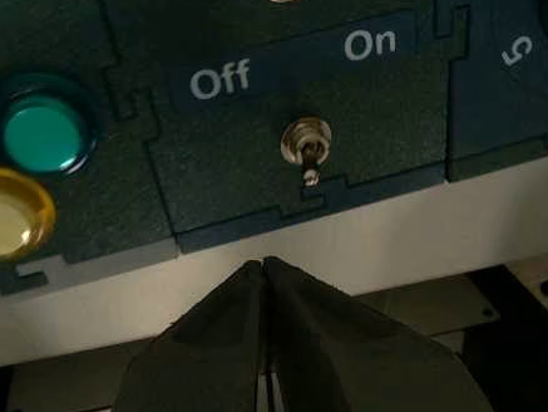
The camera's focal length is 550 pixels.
How far does the point at (127, 324) lie from the point of view of this shot, in meters? Digits only. Answer: 0.318
Between the point at (127, 324) and the point at (399, 258), what's the distance, in meters? Digits only. Answer: 0.168
Give me the depth of the point at (401, 180). Report lengths in meters. Digits only. Answer: 0.197
Tell me how far into the scene the point at (384, 219) sits, measured from the camera. Report lengths in meters. Digits only. Answer: 0.318
Give me the range from the camera to the point at (158, 148). Report lengths in meters. Digits only. Answer: 0.165
Let me know the depth of the point at (399, 258). Report lengths in meters. Digits only. Answer: 0.339
If you measured from the camera, would the point at (109, 246) or the point at (216, 265) be closer? Answer: point at (109, 246)
